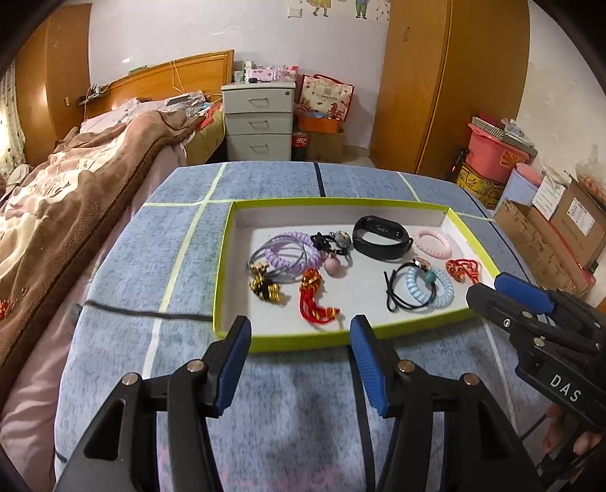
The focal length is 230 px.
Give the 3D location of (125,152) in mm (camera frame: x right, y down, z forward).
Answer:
(-585, -363, 556)

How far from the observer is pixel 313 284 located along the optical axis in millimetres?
193

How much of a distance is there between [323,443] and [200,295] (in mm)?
152

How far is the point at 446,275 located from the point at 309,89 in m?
1.518

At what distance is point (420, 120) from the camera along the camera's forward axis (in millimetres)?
841

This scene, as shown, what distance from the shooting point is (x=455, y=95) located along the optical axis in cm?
65.2

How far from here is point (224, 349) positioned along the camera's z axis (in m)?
0.087

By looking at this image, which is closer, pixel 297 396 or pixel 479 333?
pixel 297 396

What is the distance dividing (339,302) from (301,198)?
0.383 feet

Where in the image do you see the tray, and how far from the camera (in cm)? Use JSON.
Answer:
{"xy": [460, 312], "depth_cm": 15.7}

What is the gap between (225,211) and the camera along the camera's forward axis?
10.61 inches

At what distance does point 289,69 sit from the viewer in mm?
1138

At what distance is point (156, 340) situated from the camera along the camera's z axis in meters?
0.153

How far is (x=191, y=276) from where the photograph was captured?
0.655 feet

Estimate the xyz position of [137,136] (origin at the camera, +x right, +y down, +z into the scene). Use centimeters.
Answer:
(-53.7, -41.3, 55.0)

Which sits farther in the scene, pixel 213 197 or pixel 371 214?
pixel 213 197

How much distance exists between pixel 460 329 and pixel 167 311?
0.875ft

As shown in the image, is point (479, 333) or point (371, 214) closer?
point (479, 333)
